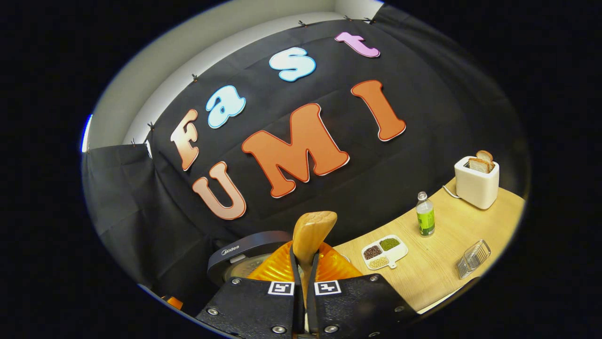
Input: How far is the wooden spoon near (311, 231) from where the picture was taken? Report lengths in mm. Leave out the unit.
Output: 103
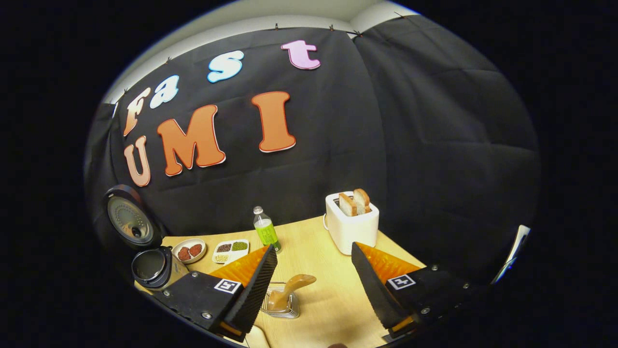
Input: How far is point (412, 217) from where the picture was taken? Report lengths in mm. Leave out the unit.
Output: 641
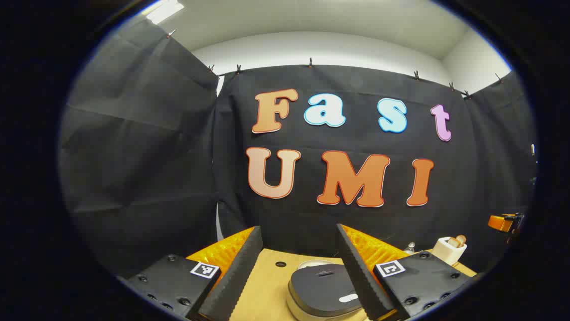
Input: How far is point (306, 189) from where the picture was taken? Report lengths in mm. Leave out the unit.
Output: 819
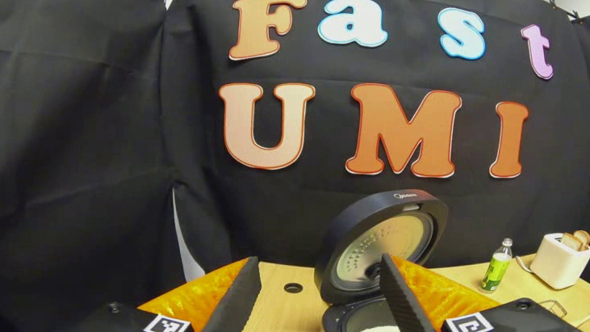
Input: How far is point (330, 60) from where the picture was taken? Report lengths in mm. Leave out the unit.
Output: 748
